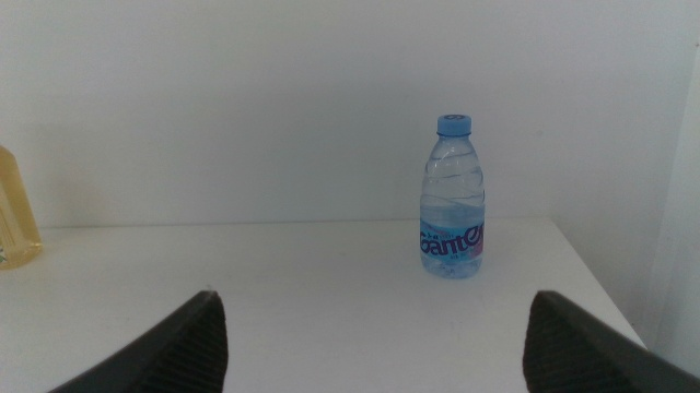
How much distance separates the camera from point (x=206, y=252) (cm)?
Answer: about 58.7 cm
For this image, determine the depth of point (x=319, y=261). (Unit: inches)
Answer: about 22.0 in
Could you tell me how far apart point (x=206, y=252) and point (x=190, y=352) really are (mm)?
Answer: about 512 mm
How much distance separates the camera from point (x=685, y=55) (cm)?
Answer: about 55.1 cm
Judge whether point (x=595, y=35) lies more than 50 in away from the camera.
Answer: no
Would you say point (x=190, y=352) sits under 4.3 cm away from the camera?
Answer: no
